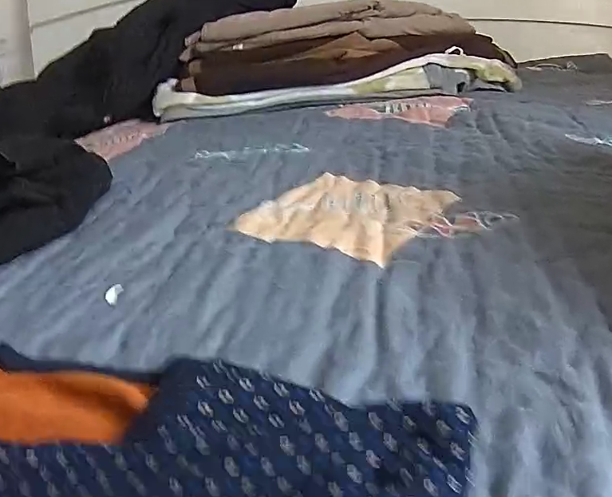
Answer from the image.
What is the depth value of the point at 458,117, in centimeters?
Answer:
93.1 cm
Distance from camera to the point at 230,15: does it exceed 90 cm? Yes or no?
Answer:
yes
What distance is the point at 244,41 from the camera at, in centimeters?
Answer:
113.6 cm
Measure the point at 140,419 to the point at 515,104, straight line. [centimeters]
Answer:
91.8 cm
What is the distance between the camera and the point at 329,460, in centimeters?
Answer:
24.2 cm
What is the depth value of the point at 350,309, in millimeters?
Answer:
405 mm
